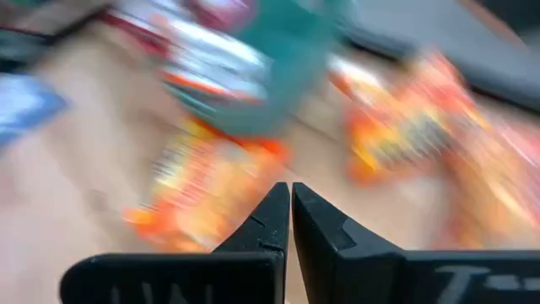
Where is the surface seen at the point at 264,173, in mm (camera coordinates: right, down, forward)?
(-4, 19, 250)

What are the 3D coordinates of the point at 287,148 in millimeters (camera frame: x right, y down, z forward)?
(20, -4, 294)

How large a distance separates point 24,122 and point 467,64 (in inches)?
22.32

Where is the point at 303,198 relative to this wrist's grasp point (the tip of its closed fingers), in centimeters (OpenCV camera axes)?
(0.1, -0.4, -1.9)

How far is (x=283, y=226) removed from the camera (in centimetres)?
7.1

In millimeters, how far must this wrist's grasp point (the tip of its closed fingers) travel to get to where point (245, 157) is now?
150

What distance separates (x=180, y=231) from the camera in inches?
8.72

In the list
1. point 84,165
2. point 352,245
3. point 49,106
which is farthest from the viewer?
point 49,106

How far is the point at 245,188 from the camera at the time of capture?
9.56 inches

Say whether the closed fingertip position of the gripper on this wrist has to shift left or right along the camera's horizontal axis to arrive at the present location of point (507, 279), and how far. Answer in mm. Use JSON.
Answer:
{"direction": "right", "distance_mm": 21}

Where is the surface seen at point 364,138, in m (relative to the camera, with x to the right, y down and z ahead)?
(0.084, -0.012, 0.245)

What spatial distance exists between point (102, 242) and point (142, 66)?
0.279 metres

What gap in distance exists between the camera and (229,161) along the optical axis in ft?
0.834

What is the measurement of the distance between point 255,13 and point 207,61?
13.7cm

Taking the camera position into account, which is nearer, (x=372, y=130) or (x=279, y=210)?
(x=279, y=210)

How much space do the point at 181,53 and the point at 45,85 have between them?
1.009 feet

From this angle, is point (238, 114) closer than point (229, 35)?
Yes

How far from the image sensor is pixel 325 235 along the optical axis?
67 millimetres

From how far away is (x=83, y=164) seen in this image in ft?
1.105

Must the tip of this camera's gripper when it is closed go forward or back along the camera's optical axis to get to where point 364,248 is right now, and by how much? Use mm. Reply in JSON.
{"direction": "back", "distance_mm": 49}

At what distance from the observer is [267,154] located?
25.9 centimetres

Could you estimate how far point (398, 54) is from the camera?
32.3 cm

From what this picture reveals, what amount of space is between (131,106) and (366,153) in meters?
0.316

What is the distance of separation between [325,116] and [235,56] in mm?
116

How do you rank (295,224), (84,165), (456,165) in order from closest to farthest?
1. (295,224)
2. (456,165)
3. (84,165)

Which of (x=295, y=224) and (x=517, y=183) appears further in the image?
(x=517, y=183)

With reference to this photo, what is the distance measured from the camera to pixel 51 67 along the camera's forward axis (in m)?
0.487
